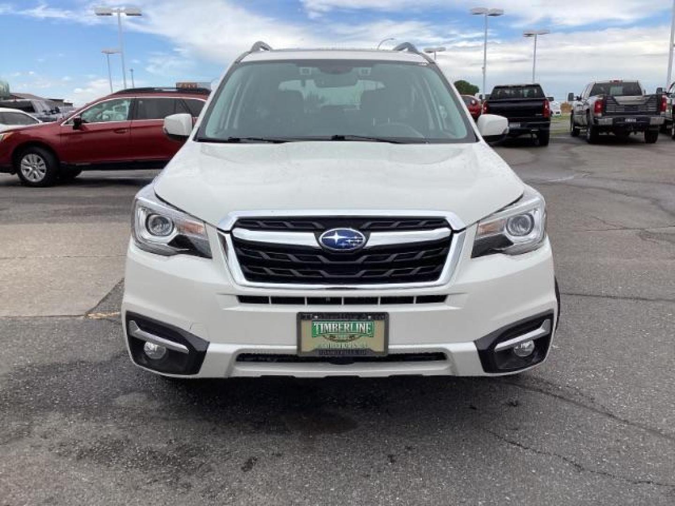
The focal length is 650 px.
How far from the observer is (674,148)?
740 inches

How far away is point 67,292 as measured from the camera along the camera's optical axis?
18.1 feet

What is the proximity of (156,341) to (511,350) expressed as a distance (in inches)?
62.1

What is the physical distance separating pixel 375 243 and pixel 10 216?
8225mm

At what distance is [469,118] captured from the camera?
13.9 feet

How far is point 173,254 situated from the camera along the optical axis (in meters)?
2.89

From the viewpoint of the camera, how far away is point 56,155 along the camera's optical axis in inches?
492

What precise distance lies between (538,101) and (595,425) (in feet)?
60.0

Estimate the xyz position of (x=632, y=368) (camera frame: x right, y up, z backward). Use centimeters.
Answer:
(174, -69, -386)

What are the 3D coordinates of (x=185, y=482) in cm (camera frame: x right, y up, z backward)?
(-64, -96, -275)

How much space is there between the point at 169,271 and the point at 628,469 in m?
2.16

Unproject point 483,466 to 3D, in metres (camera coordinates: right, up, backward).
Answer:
(0.64, -0.93, -2.86)

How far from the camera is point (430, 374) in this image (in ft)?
9.34

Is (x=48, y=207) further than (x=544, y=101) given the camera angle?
No

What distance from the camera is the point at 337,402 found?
348 cm

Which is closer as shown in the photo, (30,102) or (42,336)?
(42,336)

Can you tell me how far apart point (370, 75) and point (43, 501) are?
3.23m

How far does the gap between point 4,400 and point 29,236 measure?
4.90 metres

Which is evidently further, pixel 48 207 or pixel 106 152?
pixel 106 152

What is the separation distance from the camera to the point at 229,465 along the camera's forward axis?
9.41 ft

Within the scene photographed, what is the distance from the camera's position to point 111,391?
3.60m

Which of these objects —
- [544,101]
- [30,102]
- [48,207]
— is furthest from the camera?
[30,102]

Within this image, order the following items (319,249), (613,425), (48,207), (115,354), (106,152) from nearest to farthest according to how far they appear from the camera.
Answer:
(319,249), (613,425), (115,354), (48,207), (106,152)
